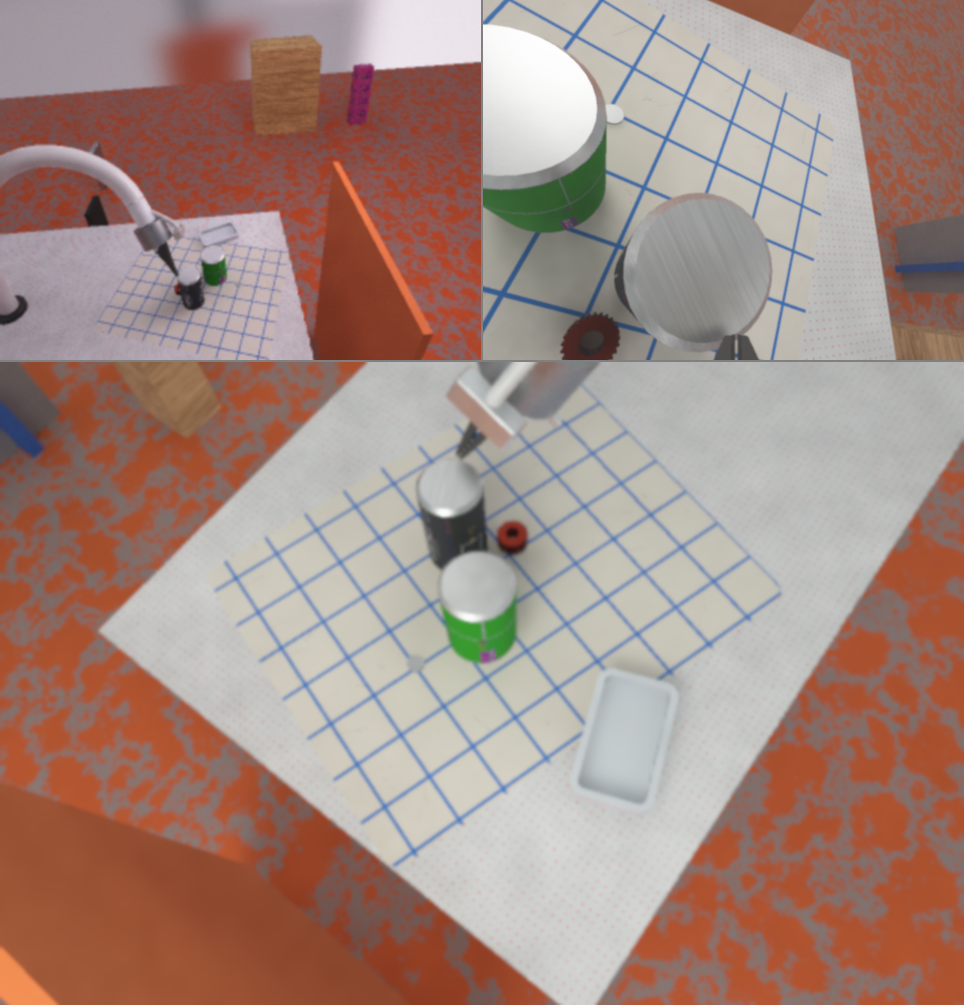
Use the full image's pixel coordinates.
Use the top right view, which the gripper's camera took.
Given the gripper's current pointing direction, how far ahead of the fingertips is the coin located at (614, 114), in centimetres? roughly 14.7 centimetres
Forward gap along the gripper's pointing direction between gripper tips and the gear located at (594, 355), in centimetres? roughly 6.3 centimetres
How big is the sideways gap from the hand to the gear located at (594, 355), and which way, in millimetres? left by 90 millimetres
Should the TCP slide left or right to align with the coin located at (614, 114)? left
